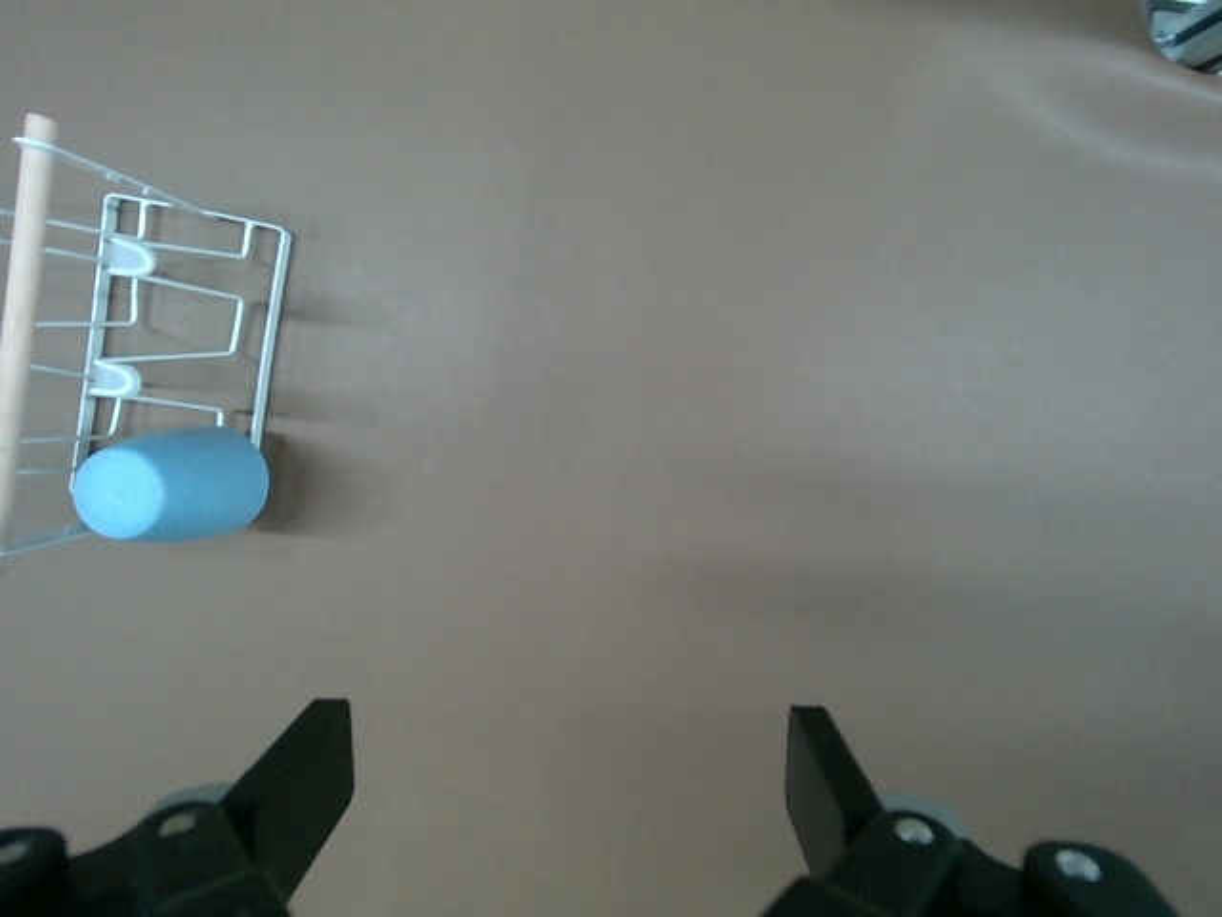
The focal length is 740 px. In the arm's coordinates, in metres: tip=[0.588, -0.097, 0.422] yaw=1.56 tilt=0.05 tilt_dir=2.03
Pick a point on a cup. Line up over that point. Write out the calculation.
Cup: at (174, 488)
Spot straight below the gripper: (582, 512)
Gap right in the picture ≈ -0.234 m
Gap up in the picture ≈ 0.038 m
Picture right, in the arm's axes = (cos(yaw), sin(yaw)) = (cos(1.56), sin(1.56)) = (0.011, 1.000)
Picture up, in the arm's axes = (-sin(yaw), cos(yaw)) = (-1.000, 0.011)
Move = gap right · picture right + gap up · picture up = -0.234 · (0.011, 1.000) + 0.038 · (-1.000, 0.011) = (-0.041, -0.234) m
New position = tip + move = (0.588, -0.097) + (-0.041, -0.234) = (0.547, -0.331) m
Distance to move = √((-0.041)² + (-0.234)²) = 0.238 m
Lined up before the move (within 0.02 m)? 0.238 ≥ 0.02, so no
